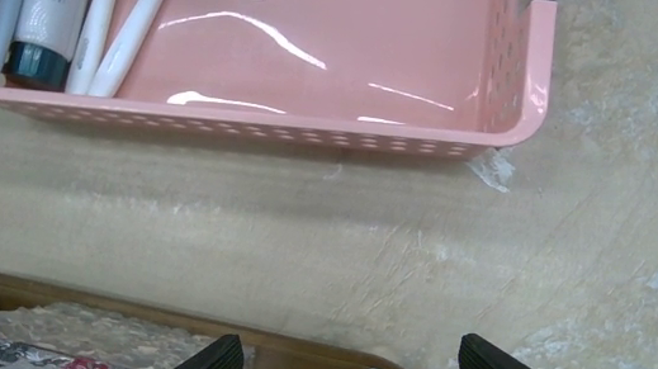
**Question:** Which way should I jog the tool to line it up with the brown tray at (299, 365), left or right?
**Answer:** Left, I think.

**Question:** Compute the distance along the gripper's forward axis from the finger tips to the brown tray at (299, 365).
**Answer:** Approx. 0.069 metres.

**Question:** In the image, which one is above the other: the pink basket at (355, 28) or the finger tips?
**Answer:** In the image, the pink basket at (355, 28) is above the finger tips.

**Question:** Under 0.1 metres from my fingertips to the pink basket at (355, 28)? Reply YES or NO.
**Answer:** NO

